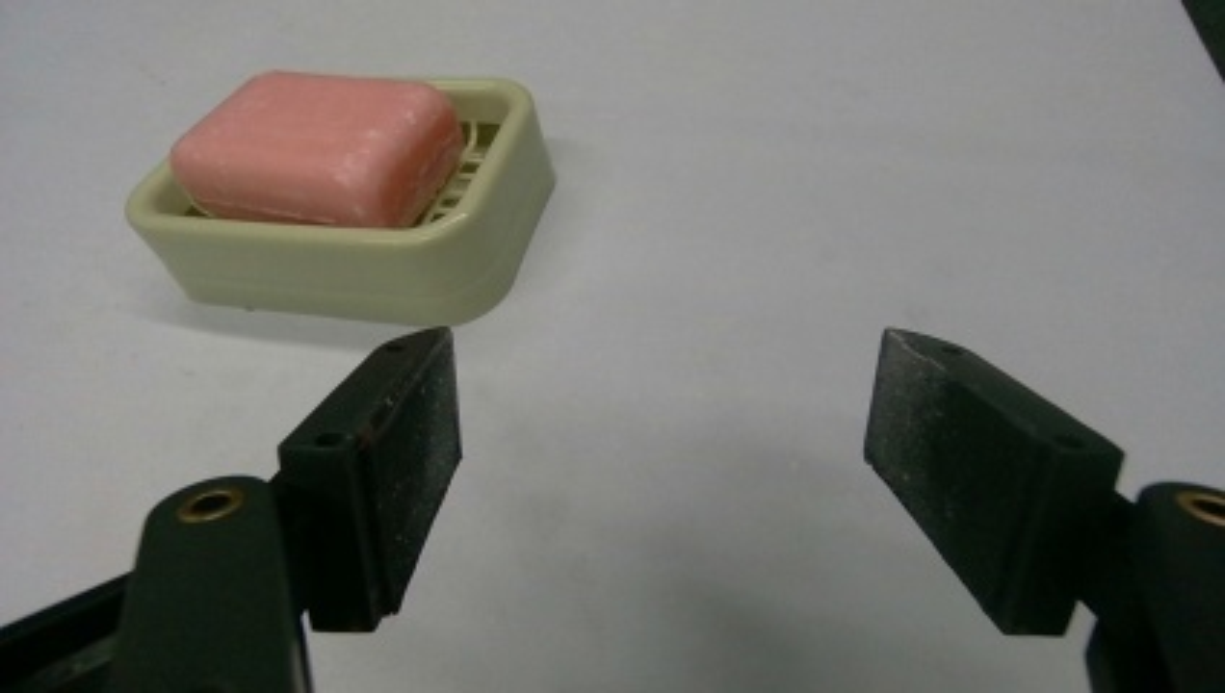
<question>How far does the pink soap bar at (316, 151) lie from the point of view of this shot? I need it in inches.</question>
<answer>Approximately 7.0 inches.</answer>
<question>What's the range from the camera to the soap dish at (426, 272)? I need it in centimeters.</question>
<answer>Approximately 17.6 centimeters.</answer>
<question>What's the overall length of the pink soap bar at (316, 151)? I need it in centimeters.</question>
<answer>It comes to about 8.1 centimeters.</answer>
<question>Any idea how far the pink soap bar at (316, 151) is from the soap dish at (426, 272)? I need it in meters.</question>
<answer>My estimate is 0.048 meters.</answer>
